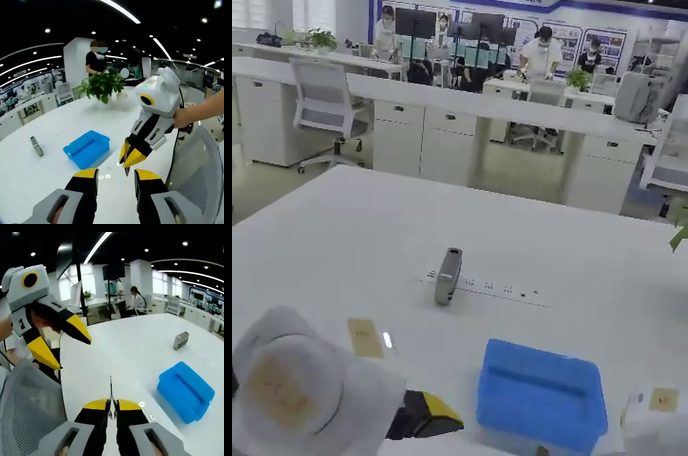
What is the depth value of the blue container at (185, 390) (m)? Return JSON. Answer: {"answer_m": 0.219}
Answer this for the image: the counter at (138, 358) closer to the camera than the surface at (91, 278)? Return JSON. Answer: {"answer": true}
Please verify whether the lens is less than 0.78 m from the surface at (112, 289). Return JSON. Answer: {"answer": false}
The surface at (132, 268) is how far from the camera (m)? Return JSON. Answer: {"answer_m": 3.209}
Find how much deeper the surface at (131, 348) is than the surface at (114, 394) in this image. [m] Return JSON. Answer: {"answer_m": 0.186}
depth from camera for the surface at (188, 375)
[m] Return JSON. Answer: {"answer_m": 0.234}
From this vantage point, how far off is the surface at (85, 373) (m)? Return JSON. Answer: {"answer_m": 0.325}
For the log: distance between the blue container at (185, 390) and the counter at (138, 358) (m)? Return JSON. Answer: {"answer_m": 0.216}
